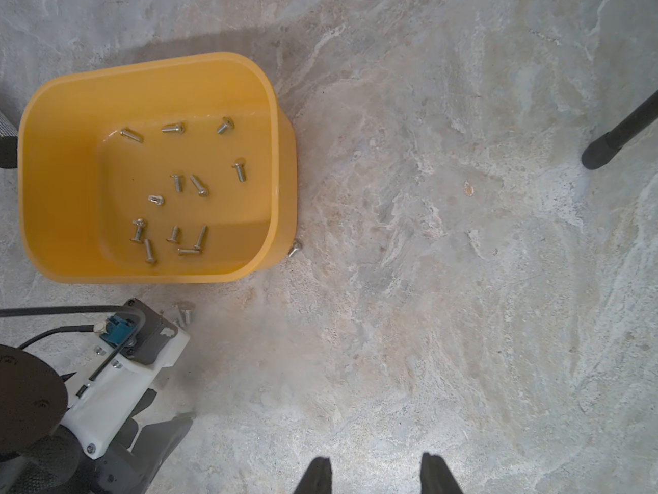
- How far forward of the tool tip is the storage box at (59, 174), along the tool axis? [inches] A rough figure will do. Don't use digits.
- Eleven inches.
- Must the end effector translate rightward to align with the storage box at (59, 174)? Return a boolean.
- False
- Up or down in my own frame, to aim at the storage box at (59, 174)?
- Up.
